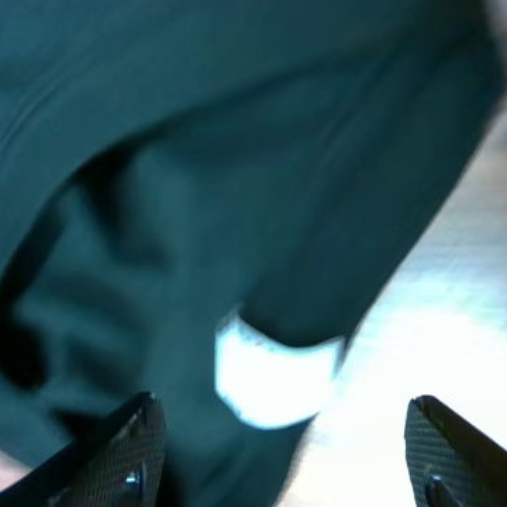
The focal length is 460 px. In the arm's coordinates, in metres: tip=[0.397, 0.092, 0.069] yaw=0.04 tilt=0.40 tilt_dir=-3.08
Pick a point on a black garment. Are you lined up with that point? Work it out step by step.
Black garment: pixel (169, 161)
Spot straight below the gripper: (370, 267)
Gap right in the image: about -0.074 m
Gap up in the image: about 0.031 m
Image right, in the arm's axes = (cos(yaw), sin(yaw)) = (cos(0.04), sin(0.04)) = (0.999, 0.040)
Image up, in the arm's axes = (-sin(yaw), cos(yaw)) = (-0.040, 0.999)
Move = gap right * image right + gap up * image up = -0.074 * (0.999, 0.040) + 0.031 * (-0.040, 0.999) = (-0.075, 0.028) m
New position = tip + move = (0.397, 0.092) + (-0.075, 0.028) = (0.322, 0.120) m
Length of the move = sqrt((-0.075)^2 + 0.028^2) = 0.080 m
Lined up (within 0.02 m)? 0.080 >= 0.02, so no
